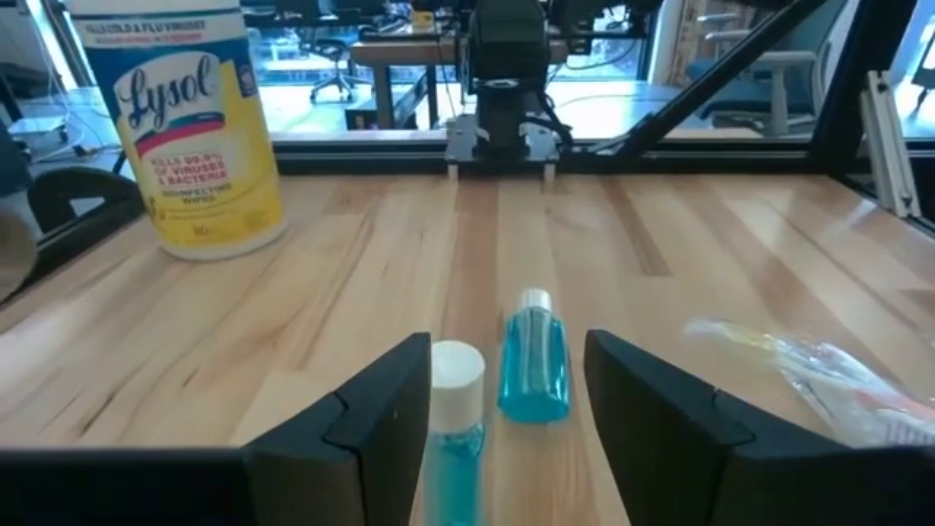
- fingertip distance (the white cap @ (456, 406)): 43 millimeters.
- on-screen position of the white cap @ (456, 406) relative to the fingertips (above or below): Below.
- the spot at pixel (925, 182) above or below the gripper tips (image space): Above.
